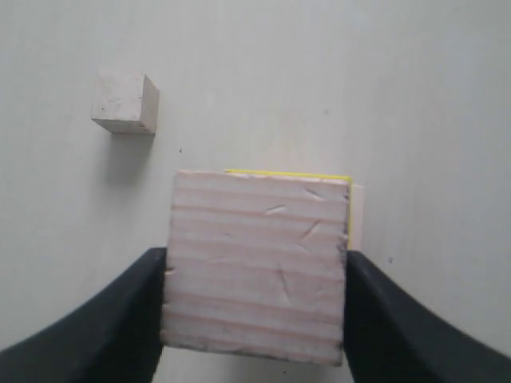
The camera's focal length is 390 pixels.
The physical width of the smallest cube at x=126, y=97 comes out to 50 mm.
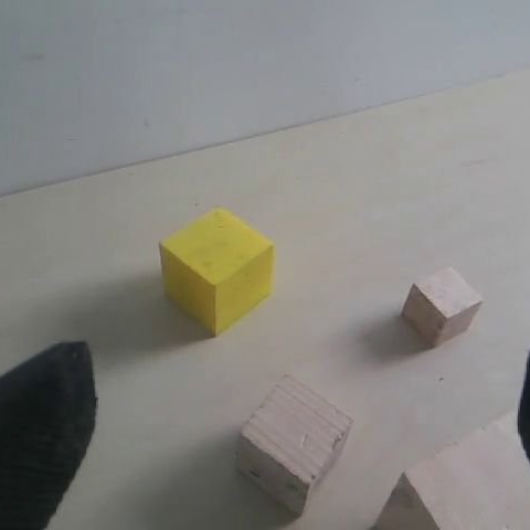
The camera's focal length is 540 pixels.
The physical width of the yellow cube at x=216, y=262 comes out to 86 mm.
